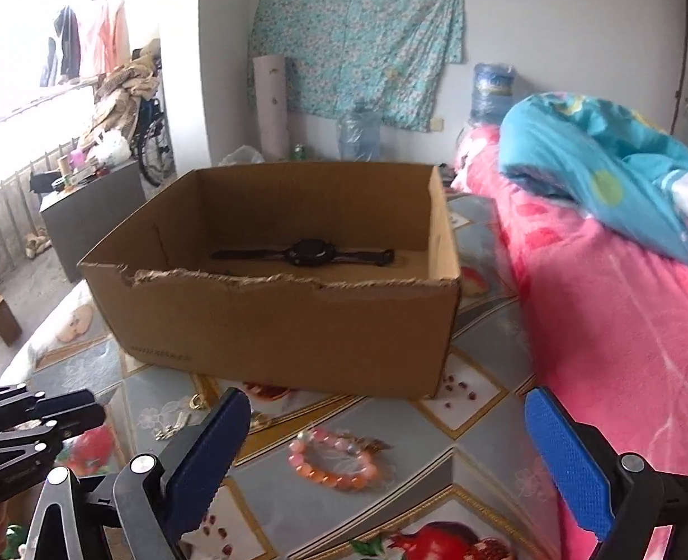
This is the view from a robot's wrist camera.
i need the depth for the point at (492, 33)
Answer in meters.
1.538 metres
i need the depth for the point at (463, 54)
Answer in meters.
1.669 metres
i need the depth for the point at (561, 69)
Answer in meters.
1.501 metres
